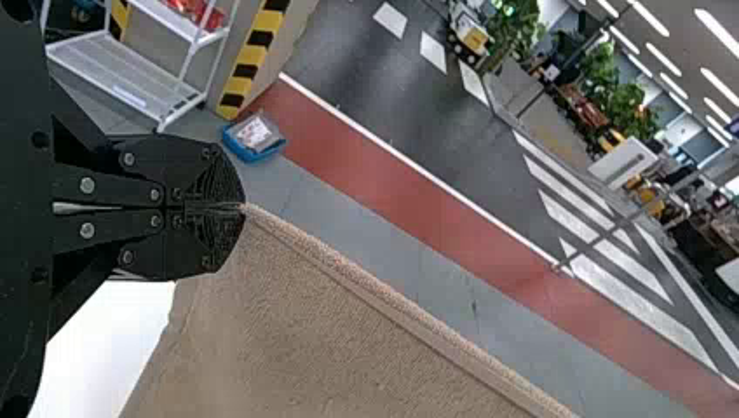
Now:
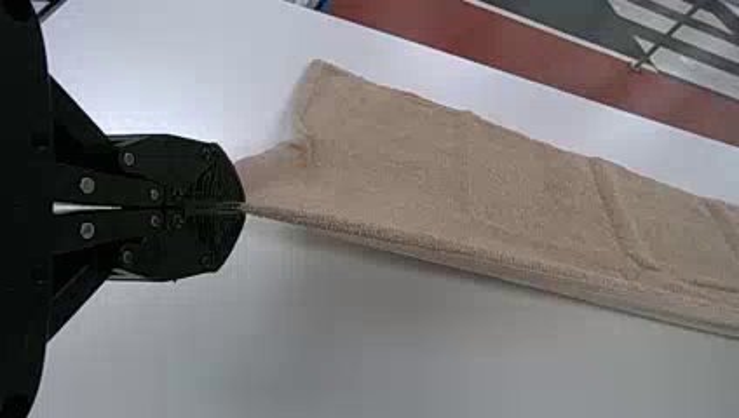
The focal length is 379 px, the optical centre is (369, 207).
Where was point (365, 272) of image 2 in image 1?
out of view
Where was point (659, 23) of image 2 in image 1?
[584, 232]
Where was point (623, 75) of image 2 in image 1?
[543, 273]
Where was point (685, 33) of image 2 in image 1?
[604, 247]
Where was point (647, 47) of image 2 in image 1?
[569, 252]
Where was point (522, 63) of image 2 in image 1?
[453, 242]
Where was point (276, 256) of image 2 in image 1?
out of view
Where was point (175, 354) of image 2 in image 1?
out of view
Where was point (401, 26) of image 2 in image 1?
[350, 181]
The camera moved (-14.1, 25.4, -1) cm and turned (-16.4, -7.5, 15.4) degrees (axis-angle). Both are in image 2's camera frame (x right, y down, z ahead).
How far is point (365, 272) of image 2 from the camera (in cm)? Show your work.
Same point in image 1: out of view, so can't triangulate
Depth ≈ 30.8 cm
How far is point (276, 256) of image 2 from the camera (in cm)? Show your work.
Same point in image 1: out of view, so can't triangulate
Depth ≈ 29.2 cm
